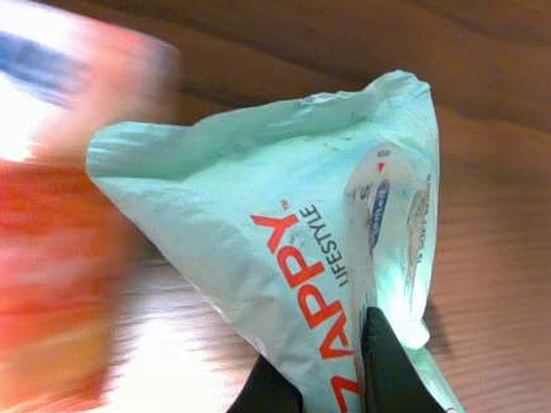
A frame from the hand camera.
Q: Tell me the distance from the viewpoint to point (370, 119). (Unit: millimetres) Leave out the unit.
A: 107
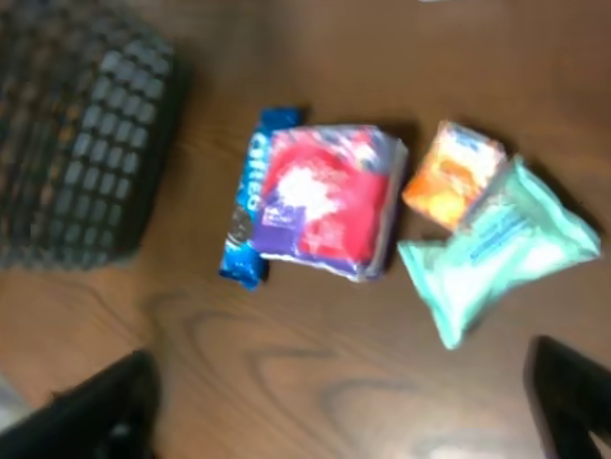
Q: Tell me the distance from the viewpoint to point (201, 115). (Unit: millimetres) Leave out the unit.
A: 587
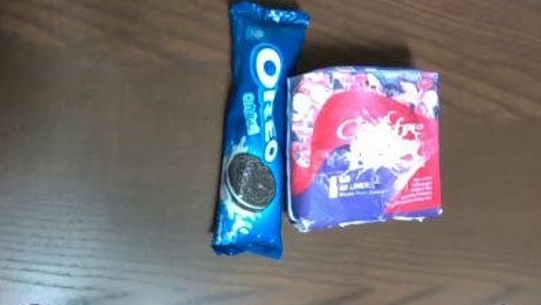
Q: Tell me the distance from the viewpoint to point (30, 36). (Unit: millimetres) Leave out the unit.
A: 311
